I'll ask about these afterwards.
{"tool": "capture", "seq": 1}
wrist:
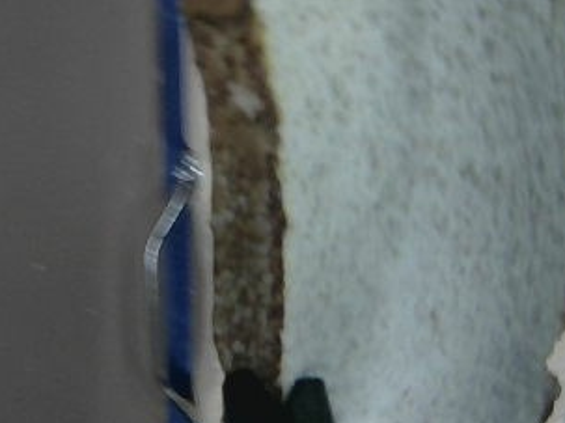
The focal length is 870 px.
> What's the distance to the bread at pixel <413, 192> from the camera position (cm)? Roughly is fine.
roughly 17 centimetres
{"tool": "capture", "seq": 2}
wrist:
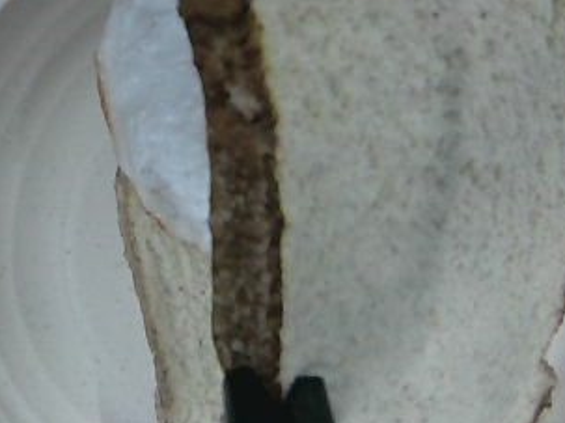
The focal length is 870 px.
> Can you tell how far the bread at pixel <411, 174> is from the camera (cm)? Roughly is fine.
roughly 16 centimetres
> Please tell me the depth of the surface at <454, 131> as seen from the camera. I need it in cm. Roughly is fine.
roughly 16 centimetres
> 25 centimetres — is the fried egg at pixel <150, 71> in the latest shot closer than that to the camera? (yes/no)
yes
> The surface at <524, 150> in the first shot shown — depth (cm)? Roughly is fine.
roughly 19 centimetres
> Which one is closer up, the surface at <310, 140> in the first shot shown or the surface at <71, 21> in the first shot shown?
the surface at <310, 140> in the first shot shown
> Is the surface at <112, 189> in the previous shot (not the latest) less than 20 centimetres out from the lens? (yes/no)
no
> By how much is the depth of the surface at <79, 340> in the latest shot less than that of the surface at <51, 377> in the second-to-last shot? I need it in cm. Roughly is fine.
8 centimetres
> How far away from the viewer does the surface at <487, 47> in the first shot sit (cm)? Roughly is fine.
roughly 18 centimetres
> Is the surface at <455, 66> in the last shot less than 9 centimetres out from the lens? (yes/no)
no
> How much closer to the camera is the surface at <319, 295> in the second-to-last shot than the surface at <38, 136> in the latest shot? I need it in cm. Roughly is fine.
5 centimetres
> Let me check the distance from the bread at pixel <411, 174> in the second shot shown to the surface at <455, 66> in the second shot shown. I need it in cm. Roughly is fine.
roughly 2 centimetres
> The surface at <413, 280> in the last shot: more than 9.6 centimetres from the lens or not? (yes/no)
yes
